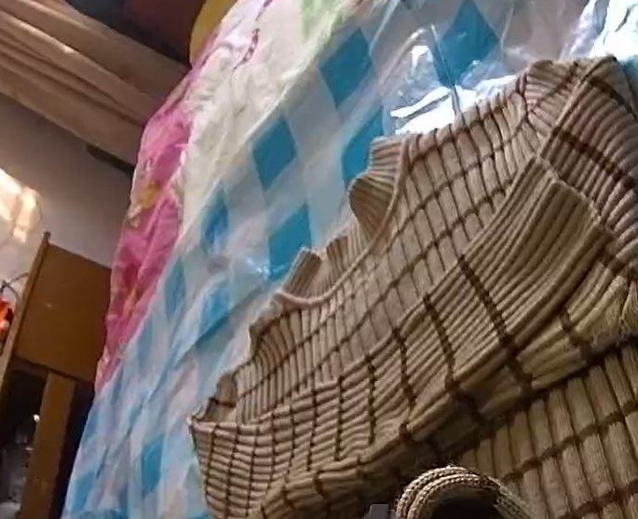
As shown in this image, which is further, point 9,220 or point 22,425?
point 9,220

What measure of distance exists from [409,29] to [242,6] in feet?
2.92

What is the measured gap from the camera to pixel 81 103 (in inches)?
97.94

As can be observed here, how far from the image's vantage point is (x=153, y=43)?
248.3 centimetres

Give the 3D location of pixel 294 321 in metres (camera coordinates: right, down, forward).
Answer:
(-0.017, 0.043, 0.478)

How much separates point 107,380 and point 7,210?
1.64m

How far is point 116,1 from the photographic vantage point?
95.19 inches

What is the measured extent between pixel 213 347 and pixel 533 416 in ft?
1.32

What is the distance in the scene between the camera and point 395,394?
323mm

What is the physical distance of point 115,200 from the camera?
268.5cm

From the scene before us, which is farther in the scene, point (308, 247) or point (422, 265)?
point (308, 247)

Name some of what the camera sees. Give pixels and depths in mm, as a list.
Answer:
- wooden cabinet (38, 399): 1606 mm
- sweater (485, 306): 293 mm

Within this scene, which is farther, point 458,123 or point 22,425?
point 22,425

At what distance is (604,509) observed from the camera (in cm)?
20.9

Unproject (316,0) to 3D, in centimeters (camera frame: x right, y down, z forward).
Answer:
(-1.1, -33.3, 85.3)

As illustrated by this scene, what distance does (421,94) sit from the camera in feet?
1.54

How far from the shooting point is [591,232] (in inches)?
9.86

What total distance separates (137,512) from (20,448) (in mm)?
1044
